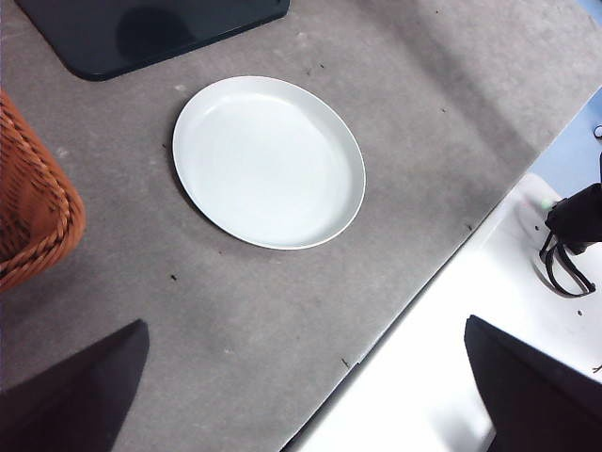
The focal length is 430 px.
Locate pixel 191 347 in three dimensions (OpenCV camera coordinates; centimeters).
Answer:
(-8.9, 9.2, 32.7)

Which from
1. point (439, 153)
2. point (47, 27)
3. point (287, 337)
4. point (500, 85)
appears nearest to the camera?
point (287, 337)

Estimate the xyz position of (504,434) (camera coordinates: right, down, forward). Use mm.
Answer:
(47, 49, 102)

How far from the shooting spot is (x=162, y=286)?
336 millimetres

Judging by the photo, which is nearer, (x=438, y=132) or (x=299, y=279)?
(x=299, y=279)

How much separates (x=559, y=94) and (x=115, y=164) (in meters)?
0.650

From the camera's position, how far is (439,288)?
0.435 metres

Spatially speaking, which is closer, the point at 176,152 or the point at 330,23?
the point at 176,152

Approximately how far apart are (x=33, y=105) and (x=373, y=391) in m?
0.372

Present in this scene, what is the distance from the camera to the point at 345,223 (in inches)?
16.08

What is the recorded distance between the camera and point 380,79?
0.529 m

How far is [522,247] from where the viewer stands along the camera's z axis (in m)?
0.503

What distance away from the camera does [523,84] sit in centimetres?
64.2

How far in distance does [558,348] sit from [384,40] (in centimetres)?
42.3

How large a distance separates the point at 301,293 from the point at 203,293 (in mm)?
85

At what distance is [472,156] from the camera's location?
53.4 centimetres

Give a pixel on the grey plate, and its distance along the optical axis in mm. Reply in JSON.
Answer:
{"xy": [268, 159], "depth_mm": 416}

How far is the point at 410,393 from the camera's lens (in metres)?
0.378
